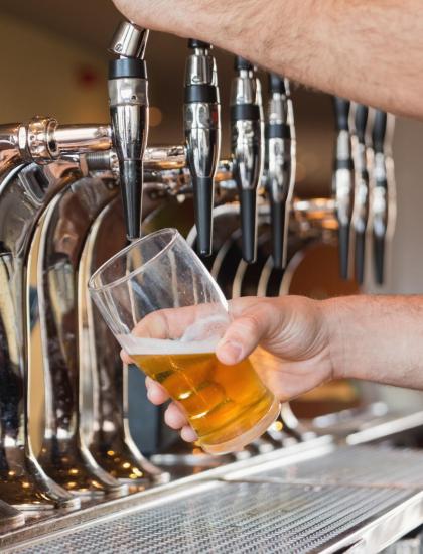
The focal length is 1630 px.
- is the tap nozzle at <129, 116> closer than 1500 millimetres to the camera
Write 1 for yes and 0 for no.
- 1
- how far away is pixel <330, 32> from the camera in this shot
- Pixel <330, 32> sits about 1026 millimetres away.
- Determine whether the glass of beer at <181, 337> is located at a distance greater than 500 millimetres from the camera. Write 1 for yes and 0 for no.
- 1
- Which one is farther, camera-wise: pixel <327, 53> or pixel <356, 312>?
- Pixel <356, 312> sits farther back.
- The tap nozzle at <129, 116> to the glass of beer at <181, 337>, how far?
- Close to 159 millimetres.
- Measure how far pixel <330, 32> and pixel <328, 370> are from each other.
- About 292 millimetres apart.
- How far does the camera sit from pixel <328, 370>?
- About 1213 millimetres.
